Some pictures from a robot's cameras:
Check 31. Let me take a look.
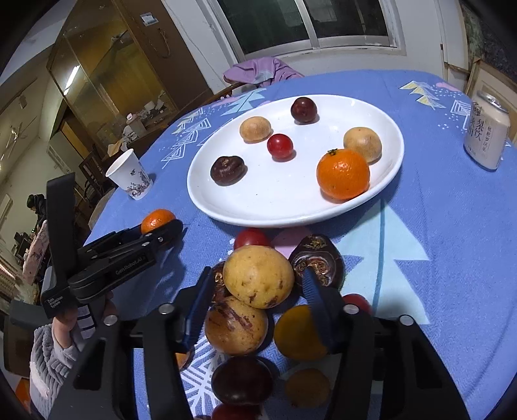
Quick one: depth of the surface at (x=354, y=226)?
About 0.156 m

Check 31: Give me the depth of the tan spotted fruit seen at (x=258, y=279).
About 0.106 m

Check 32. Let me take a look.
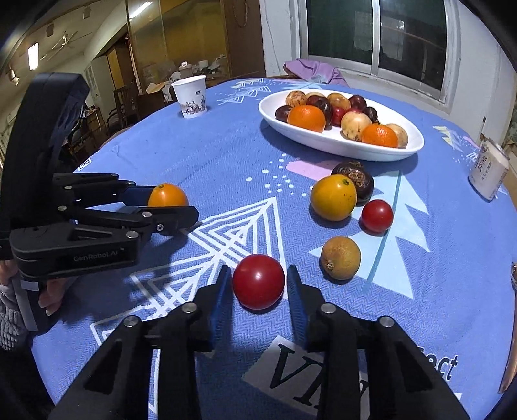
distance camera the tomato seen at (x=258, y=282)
About 0.103 m

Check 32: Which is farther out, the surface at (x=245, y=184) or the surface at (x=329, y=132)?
The surface at (x=329, y=132)

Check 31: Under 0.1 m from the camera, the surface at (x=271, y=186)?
No

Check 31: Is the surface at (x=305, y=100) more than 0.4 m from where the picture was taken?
No

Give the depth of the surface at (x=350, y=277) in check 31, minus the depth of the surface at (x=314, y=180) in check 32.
-0.060 m

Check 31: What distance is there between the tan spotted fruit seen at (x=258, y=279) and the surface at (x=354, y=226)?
About 0.100 m

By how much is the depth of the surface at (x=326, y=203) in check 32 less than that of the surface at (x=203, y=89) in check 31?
1.014 m

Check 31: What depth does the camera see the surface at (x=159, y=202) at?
About 0.296 m

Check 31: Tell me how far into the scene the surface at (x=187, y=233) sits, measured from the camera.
About 0.224 m

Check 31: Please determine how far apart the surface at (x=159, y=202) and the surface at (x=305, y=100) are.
About 0.274 m

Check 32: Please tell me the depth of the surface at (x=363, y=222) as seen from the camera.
About 0.147 m

